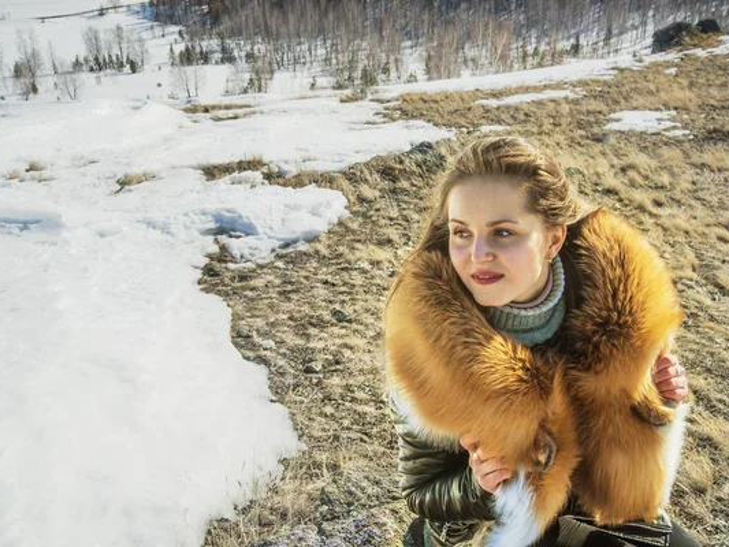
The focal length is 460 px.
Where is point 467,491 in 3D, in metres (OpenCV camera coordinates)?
(0.27, 0.58, 1.22)

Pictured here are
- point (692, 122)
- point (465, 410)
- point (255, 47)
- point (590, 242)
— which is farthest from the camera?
point (255, 47)

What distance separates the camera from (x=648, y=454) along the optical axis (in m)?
1.24

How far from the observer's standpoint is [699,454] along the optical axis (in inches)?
98.0

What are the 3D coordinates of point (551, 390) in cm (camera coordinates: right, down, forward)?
(47, 29, 115)

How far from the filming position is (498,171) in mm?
1214

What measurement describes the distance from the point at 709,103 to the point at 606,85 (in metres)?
4.89

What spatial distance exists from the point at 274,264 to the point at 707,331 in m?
3.84

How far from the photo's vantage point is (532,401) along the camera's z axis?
1.10m

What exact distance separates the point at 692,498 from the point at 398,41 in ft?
162

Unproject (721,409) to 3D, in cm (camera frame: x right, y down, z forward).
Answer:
(224, 86, 287)

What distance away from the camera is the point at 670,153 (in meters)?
8.30

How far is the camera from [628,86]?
1585cm

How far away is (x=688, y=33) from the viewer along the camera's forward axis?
29.5 m

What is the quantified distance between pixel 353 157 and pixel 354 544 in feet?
22.5

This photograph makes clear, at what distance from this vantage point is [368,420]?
8.83 feet

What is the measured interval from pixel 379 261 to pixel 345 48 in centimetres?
4997

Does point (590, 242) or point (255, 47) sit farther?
point (255, 47)

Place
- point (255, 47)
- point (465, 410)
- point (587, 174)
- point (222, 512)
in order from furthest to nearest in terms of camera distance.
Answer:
point (255, 47) > point (587, 174) > point (222, 512) > point (465, 410)

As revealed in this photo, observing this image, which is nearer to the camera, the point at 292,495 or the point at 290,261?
the point at 292,495

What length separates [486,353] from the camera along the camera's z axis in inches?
43.4

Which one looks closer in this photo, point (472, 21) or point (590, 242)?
point (590, 242)

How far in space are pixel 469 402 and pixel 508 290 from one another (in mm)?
329
